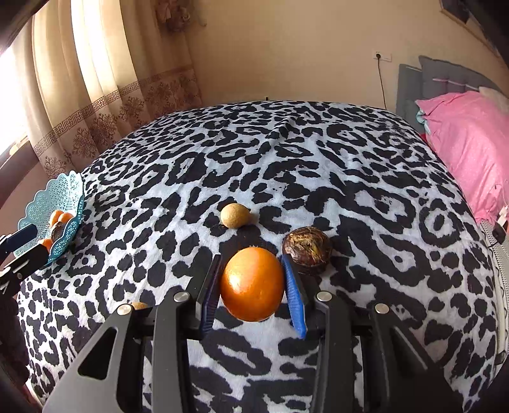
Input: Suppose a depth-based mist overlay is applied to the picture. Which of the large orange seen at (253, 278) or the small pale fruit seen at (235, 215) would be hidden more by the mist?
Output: The small pale fruit
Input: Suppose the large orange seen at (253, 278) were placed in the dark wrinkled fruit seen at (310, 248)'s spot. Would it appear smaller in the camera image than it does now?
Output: Yes
